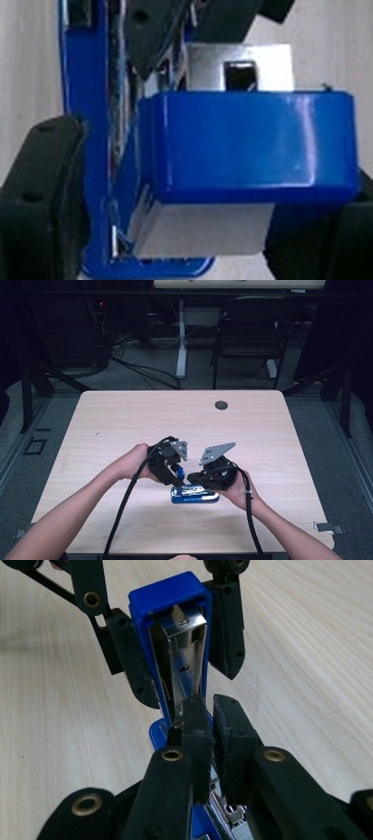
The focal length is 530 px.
From the camera, how far is the point at (347, 57)? 211 mm
Checking: how far is the point at (145, 42) from my camera right now? 97 mm
Tell me how far it is between the point at (347, 57) and the point at (111, 57). 94 mm
Would you say the point at (232, 163) or the point at (347, 25) is farther from the camera? the point at (347, 25)
How far does the camera sit from the point at (111, 57)? 172 mm
Estimate the distance that separates the point at (145, 42) and the point at (114, 72). 75 mm
Depth estimate for the point at (114, 72), please. 170 mm
What distance is the point at (227, 258) from the camera at? 192 mm
